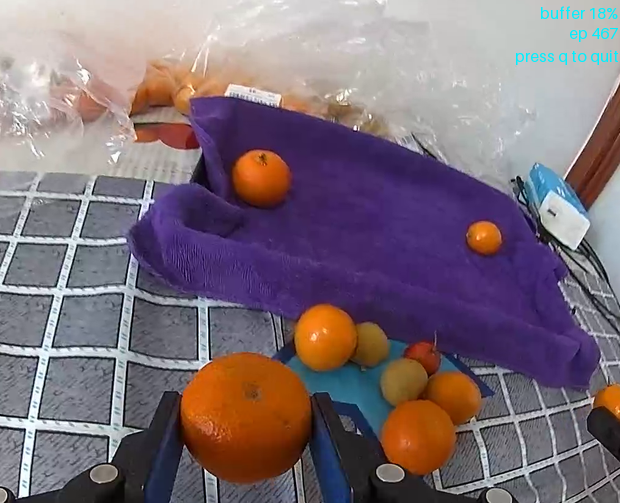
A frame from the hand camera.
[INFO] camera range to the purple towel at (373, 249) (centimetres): 28.1
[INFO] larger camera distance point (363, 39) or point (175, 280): point (363, 39)
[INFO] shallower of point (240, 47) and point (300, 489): point (300, 489)
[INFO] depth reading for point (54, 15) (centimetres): 31.5
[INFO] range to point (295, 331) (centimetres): 19.2
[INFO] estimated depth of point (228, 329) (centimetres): 19.6
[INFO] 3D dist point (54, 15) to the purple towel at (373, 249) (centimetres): 45.6
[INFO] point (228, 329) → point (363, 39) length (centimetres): 37.4
